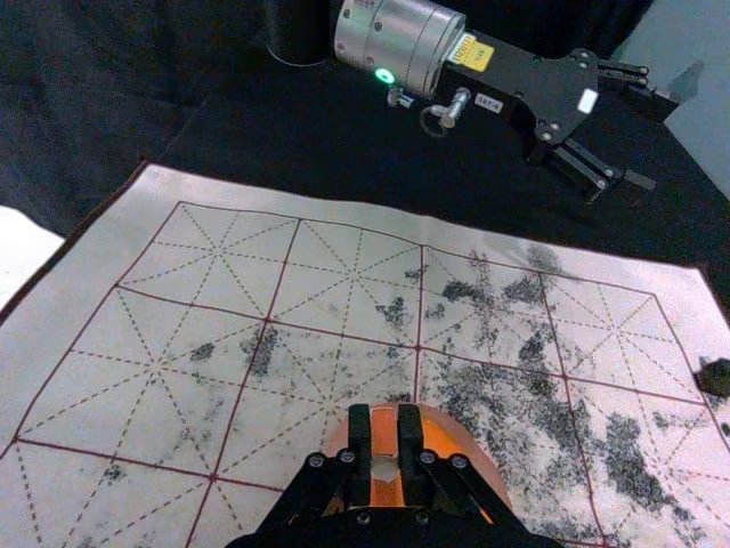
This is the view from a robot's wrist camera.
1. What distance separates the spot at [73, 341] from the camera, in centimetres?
25.6 centimetres.
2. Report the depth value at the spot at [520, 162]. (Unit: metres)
0.482 metres.
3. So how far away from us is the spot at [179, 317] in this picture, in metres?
0.278 metres.
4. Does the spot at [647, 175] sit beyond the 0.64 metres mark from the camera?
Nope.
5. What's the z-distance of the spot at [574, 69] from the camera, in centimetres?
28.6 centimetres.
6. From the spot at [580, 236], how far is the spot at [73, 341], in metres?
0.399 metres.
